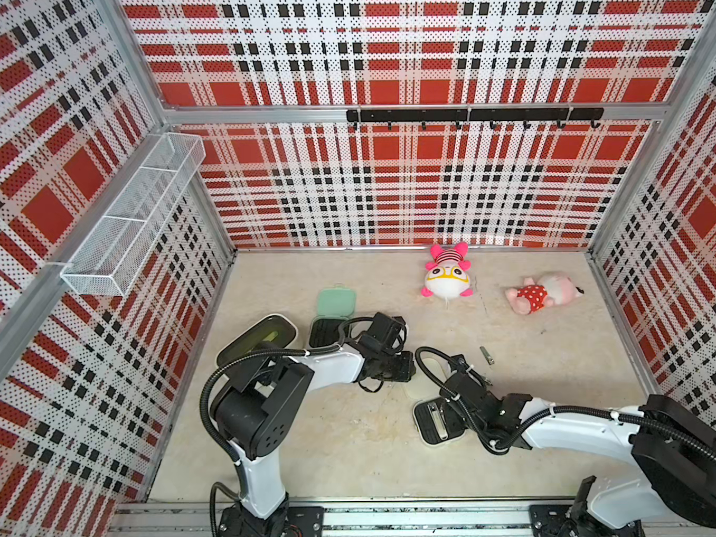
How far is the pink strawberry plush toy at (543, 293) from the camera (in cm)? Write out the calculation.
Endpoints: (507, 301), (579, 285)
Physical size ≈ 20.3 cm
Apparent size = √((579 − 507)² + (301 − 285)²) = 74 px
Focal length ≈ 390 px
Distance = focal length × physical size ÷ apparent size = 390 × 20.3 ÷ 74 = 107.0 cm
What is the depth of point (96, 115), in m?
0.734
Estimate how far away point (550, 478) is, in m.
0.819
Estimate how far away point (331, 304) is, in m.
1.100
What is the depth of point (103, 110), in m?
0.754
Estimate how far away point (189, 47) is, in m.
0.814
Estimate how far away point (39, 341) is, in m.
0.613
